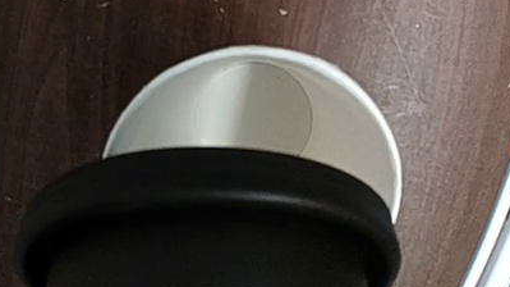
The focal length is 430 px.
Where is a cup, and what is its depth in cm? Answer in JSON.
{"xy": [265, 99], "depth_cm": 22.2}
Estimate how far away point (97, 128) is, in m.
0.24
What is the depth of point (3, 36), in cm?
23.5
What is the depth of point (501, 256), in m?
0.22
